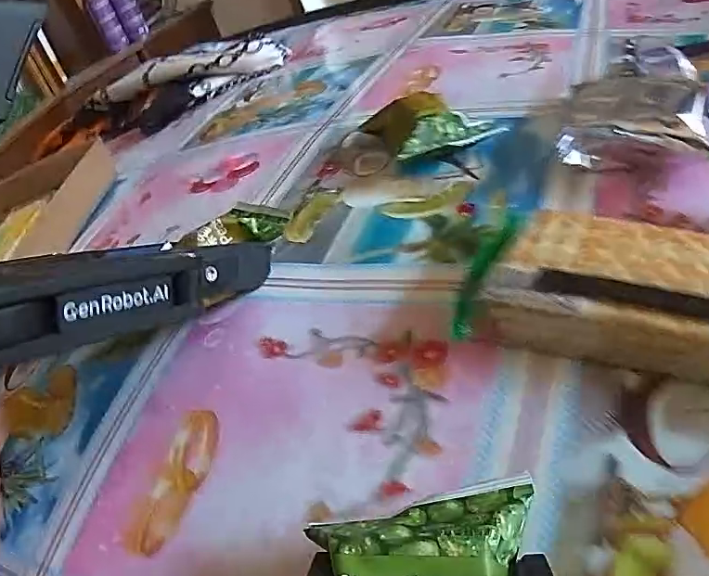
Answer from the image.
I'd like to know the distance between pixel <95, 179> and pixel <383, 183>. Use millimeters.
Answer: About 246 mm.
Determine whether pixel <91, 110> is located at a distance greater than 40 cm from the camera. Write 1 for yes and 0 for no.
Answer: 1
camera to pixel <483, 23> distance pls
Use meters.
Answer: About 0.442 m.
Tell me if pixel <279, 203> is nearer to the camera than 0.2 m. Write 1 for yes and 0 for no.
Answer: 0
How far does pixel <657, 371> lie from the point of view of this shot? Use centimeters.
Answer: About 14.1 cm.
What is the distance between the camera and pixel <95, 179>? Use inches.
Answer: About 15.6 in.
